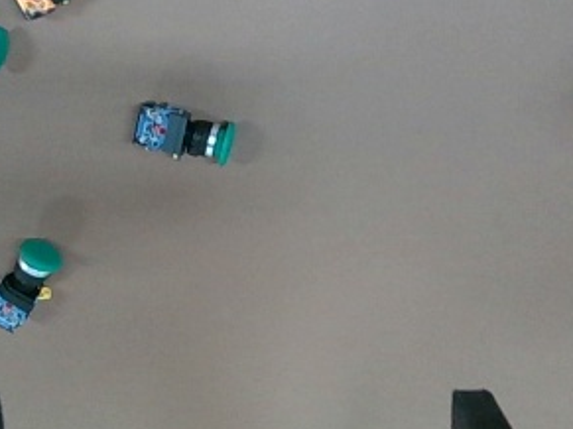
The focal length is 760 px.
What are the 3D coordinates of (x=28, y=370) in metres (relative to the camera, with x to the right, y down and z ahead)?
(-0.236, 0.141, 0.712)

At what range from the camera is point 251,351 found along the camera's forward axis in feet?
2.323

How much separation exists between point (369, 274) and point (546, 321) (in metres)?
0.168

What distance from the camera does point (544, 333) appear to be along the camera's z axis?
0.706 meters

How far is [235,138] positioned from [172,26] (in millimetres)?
107

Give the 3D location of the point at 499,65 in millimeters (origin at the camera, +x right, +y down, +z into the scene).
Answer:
(176, -124, 624)

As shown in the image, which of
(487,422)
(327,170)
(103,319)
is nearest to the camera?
(487,422)

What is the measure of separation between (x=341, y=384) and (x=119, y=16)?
15.12 inches

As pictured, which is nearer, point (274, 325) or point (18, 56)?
point (18, 56)

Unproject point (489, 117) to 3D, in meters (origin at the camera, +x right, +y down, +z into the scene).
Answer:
(0.170, -0.083, 0.638)

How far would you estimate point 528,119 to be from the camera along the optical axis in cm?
63.9

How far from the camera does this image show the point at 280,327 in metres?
0.700

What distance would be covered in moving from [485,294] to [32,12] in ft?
1.488

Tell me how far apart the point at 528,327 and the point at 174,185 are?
342mm

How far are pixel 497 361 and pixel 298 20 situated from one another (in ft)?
1.177

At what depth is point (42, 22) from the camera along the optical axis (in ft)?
1.984

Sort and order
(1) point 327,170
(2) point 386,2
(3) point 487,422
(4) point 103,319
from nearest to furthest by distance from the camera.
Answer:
(3) point 487,422 → (2) point 386,2 → (1) point 327,170 → (4) point 103,319

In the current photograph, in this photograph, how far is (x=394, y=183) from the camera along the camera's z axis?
0.656m

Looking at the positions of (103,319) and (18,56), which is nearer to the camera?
(18,56)

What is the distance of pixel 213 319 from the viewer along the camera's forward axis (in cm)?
69.7

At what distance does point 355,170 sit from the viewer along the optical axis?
65.2 cm

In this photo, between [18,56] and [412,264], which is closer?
[18,56]

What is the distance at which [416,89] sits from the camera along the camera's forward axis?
0.629m
